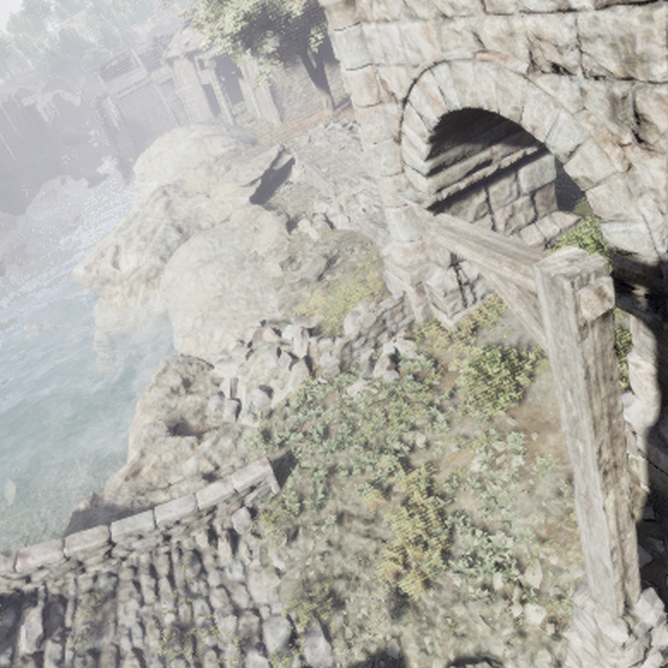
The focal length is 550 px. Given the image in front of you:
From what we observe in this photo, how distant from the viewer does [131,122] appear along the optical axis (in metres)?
56.2

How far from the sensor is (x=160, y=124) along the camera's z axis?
188ft

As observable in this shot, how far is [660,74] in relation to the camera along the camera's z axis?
438 centimetres

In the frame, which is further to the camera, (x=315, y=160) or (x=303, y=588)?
(x=315, y=160)

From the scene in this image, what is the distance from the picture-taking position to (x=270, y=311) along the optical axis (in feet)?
46.9

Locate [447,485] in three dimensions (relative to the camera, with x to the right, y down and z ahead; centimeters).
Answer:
(155, 206, 842)

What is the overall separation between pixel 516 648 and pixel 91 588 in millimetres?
6346

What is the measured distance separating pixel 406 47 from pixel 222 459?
8507mm

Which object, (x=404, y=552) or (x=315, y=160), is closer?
(x=404, y=552)

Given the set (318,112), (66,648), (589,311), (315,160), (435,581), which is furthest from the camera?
(318,112)

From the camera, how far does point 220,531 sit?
9.96 m

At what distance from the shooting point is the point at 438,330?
10.3 m

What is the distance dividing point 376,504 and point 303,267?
23.1ft

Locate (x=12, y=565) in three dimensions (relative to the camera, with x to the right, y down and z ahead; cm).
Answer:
(-502, 353, 872)

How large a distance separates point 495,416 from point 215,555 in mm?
5072

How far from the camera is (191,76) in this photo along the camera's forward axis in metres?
42.3

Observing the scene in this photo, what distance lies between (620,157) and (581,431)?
2.67 m

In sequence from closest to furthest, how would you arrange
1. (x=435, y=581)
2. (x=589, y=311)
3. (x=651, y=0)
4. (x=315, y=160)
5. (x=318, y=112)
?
(x=589, y=311) → (x=651, y=0) → (x=435, y=581) → (x=315, y=160) → (x=318, y=112)

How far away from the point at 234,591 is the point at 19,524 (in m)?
7.95

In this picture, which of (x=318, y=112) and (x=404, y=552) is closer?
(x=404, y=552)

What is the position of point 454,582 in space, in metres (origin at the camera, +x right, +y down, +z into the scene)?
(1.46, 3.05, 7.70)

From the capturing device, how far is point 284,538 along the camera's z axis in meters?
9.22

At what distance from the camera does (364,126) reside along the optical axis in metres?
8.95
